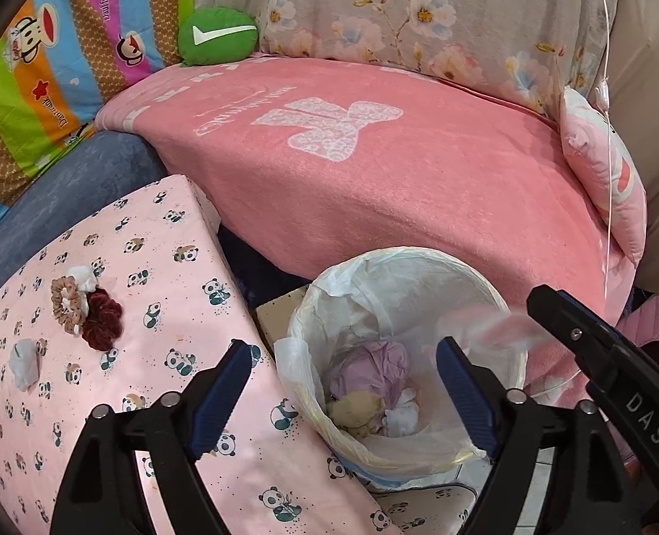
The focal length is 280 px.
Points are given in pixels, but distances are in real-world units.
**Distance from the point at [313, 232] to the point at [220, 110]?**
Roughly 358 mm.

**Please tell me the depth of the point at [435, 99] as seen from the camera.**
Roughly 567 mm.

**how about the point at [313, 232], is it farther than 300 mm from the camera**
Yes.

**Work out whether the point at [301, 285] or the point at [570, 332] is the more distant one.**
The point at [301, 285].

